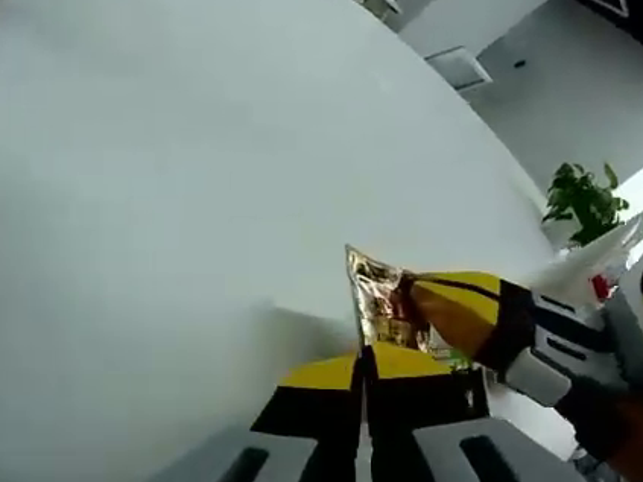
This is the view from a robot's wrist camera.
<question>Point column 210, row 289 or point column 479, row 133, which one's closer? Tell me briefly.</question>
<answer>Going with point column 210, row 289.</answer>
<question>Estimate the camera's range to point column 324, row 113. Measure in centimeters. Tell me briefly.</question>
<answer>Estimated at 30.0 cm.</answer>
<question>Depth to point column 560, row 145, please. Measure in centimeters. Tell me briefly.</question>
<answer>It's 215.7 cm away.</answer>
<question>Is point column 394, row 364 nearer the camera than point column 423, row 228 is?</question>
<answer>yes</answer>
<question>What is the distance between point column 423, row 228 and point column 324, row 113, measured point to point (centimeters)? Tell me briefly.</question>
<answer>Straight line: 15.2 cm.</answer>
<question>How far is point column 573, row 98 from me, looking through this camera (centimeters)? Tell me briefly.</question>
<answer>It's 206.8 cm away.</answer>
